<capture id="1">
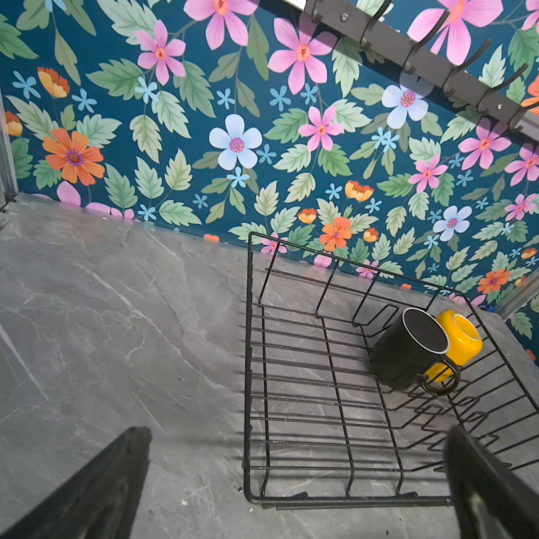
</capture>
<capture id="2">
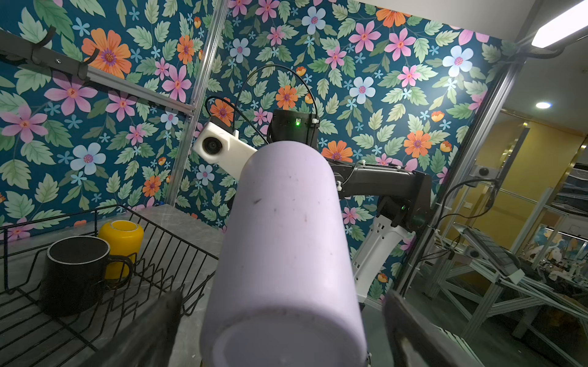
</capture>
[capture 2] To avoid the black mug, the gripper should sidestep right.
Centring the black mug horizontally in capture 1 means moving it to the left.
